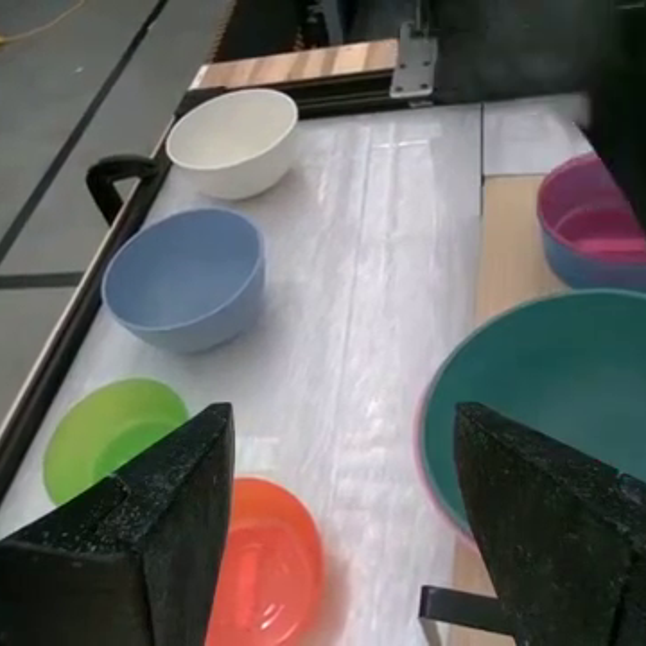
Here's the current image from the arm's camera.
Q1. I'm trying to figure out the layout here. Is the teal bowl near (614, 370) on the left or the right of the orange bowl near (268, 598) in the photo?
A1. Right.

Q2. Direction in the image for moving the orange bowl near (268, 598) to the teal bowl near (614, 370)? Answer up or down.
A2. Up.

